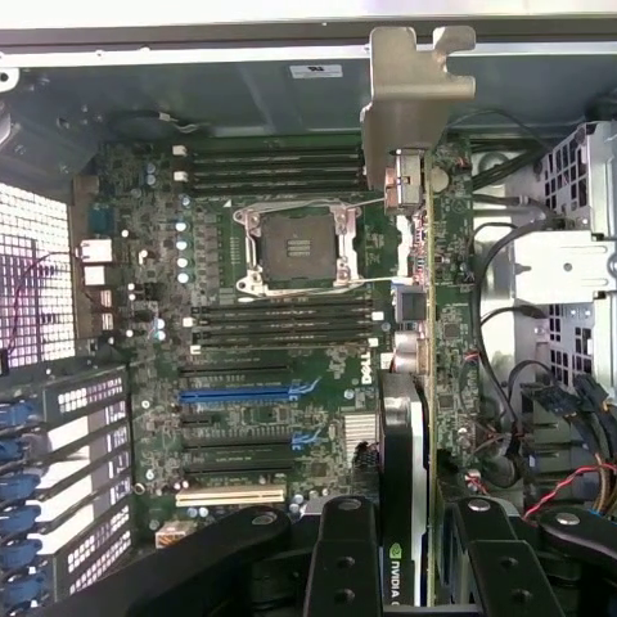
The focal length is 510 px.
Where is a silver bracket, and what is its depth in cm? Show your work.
Position in the image: (570, 266)
Endpoints: (575, 230), (578, 302)
Size in the image = sqrt((578 - 575)**2 + (302 - 230)**2) = 72 px
Actual size ~ 4.8 cm
Distance from the camera = focal length * actual size / size in the image = 510 * 4.8 / 72 = 34.0 cm
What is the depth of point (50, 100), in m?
0.30
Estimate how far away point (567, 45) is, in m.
0.27
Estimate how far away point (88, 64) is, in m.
0.26
